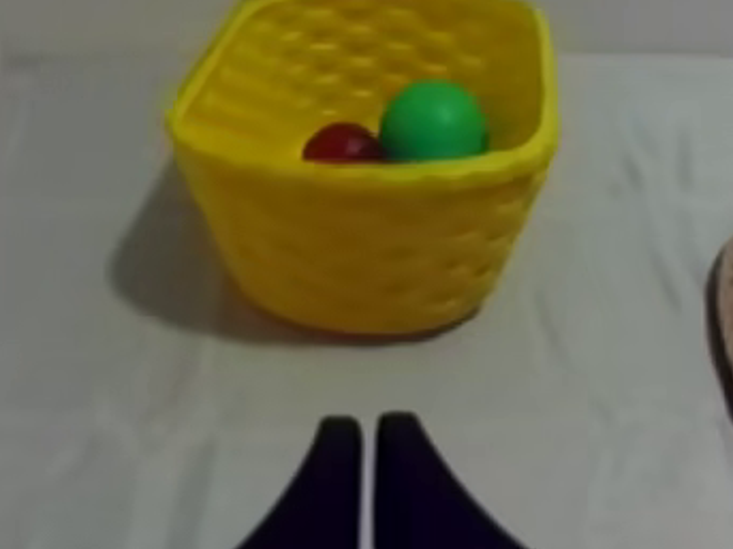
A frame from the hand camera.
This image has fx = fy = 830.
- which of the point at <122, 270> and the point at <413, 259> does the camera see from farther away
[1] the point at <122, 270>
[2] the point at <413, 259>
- 1
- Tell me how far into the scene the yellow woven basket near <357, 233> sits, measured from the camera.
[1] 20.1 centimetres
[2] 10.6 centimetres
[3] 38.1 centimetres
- 3
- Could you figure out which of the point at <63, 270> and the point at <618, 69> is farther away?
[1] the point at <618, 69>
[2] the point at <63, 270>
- 1
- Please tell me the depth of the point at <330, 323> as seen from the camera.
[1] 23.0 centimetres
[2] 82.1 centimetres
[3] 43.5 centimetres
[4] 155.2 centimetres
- 3
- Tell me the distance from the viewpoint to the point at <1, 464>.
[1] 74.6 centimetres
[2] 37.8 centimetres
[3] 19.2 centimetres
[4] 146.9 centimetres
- 2
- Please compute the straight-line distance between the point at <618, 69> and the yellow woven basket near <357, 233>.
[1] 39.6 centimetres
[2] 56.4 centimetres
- 1
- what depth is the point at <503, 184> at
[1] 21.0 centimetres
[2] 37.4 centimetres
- 2
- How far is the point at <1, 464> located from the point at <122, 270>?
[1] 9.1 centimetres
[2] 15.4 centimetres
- 2
